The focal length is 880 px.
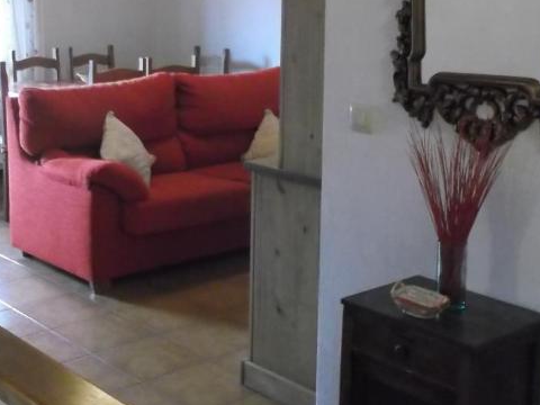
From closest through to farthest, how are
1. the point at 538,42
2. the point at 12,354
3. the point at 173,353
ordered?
the point at 12,354, the point at 538,42, the point at 173,353

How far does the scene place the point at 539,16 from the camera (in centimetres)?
217

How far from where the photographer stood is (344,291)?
2814 millimetres

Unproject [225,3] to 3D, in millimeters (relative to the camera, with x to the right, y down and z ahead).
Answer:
(-365, -1629, 7071)

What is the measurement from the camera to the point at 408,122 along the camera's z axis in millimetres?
2520

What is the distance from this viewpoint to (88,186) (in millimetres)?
4322

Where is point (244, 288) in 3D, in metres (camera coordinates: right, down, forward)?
(-0.13, 0.44, 4.58)

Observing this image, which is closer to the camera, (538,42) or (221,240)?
(538,42)

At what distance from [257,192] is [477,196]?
122cm

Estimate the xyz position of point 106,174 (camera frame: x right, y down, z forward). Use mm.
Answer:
(-808, -138, 4308)

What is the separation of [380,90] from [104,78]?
4027 millimetres

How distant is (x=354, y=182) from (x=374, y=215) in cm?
12

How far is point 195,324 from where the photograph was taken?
409cm

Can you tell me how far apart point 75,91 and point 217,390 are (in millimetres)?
2097

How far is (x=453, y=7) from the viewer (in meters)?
2.35

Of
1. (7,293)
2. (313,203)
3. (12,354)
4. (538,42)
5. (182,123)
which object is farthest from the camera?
(182,123)

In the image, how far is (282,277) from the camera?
3.27 meters

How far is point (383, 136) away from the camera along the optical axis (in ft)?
8.53

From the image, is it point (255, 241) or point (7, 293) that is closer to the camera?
point (255, 241)

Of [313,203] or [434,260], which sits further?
[313,203]

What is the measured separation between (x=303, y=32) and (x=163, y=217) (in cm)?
179

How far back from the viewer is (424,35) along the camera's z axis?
2424 mm

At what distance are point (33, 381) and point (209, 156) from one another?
398 cm
